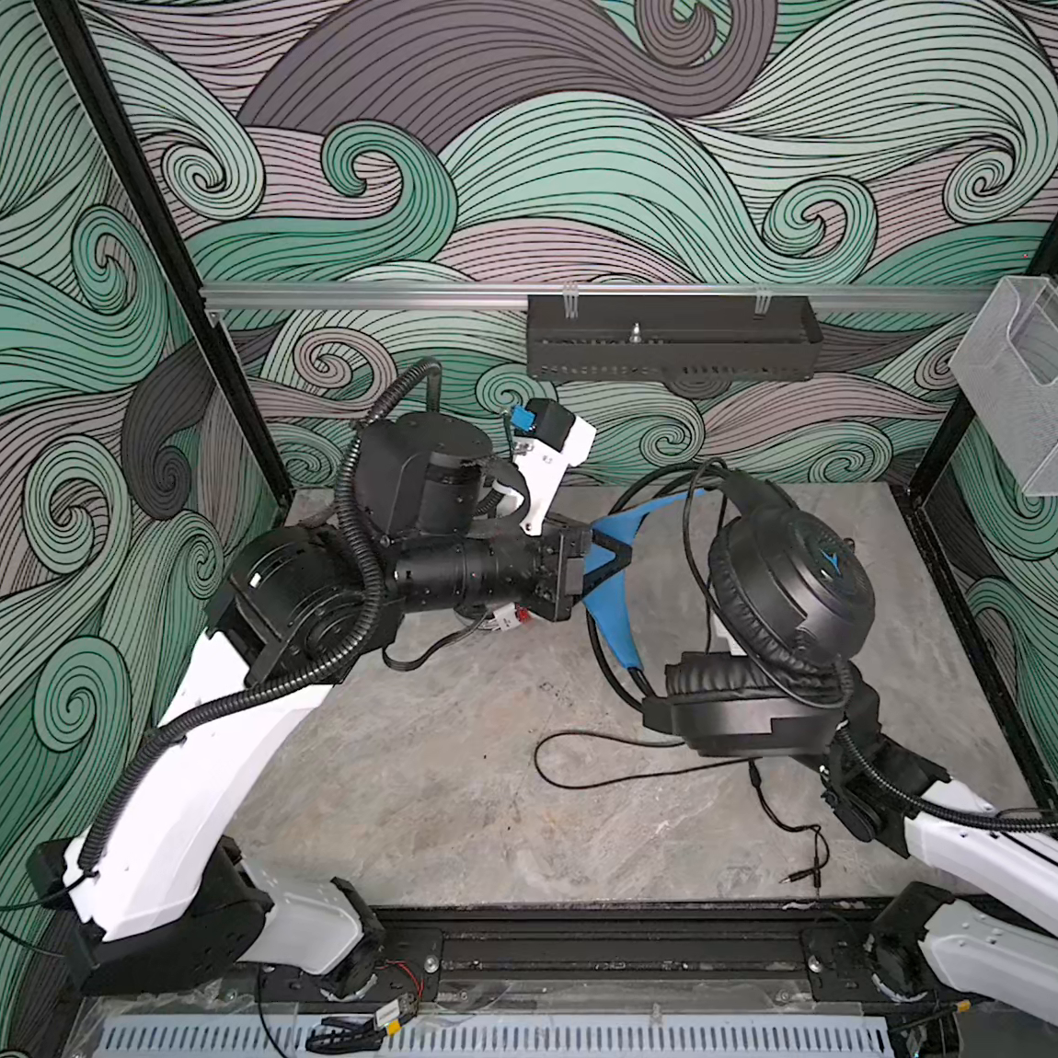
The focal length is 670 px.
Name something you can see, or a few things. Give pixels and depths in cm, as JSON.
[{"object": "black base rail", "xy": [658, 942], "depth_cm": 77.9}]
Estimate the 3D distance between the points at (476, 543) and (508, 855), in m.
0.554
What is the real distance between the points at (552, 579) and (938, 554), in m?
1.038
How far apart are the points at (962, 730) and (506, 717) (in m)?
0.646
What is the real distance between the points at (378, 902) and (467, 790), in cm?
16.2
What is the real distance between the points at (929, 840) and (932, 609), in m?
0.624
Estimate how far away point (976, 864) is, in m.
0.521
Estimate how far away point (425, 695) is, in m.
0.977
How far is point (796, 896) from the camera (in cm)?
80.8
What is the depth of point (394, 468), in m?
0.351
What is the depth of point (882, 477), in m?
1.284
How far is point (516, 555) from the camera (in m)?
0.449
